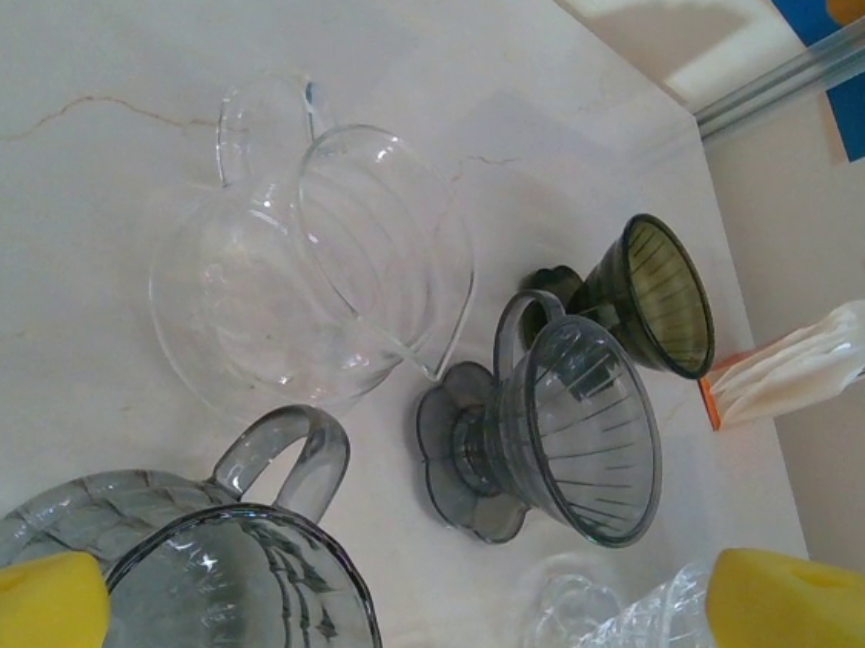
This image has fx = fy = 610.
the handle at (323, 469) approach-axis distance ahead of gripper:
0.07 m
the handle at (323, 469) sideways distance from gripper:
0.02 m left
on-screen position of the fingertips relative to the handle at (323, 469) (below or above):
below
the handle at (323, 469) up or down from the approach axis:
down
